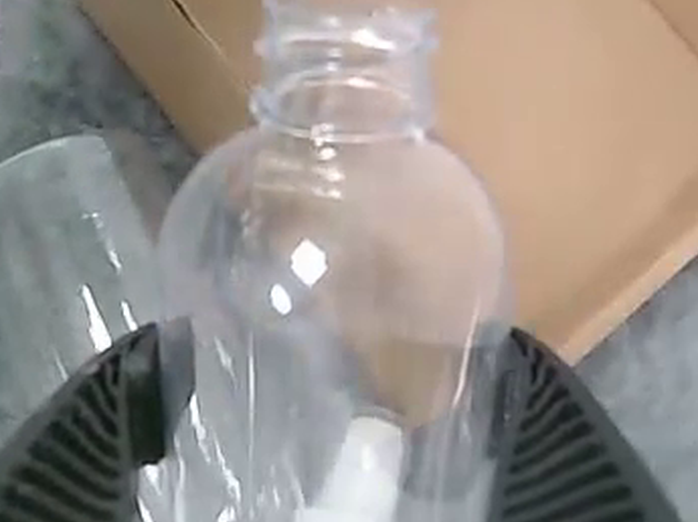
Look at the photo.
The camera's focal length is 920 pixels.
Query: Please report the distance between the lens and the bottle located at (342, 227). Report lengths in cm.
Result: 12.3 centimeters
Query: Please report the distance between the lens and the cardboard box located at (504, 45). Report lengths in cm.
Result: 26.6 centimeters
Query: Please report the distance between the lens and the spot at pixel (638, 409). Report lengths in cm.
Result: 24.4 centimeters
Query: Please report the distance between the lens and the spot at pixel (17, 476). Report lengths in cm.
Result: 9.5 centimeters
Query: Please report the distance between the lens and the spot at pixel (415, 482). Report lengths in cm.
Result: 12.3 centimeters
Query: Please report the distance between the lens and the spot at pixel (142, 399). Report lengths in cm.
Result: 11.8 centimeters
